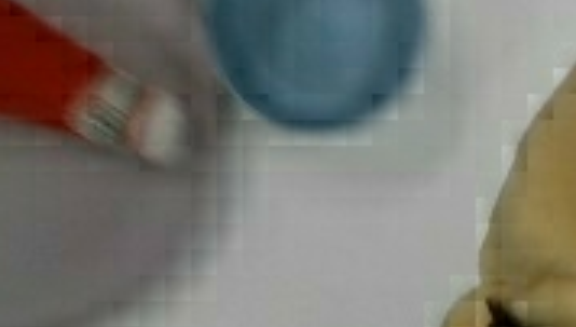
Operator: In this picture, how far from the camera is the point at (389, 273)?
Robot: about 49.5 cm
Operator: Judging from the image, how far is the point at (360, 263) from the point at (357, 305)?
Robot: about 2.1 cm
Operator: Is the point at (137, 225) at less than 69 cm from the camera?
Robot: yes
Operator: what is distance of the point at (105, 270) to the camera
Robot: about 51.7 cm
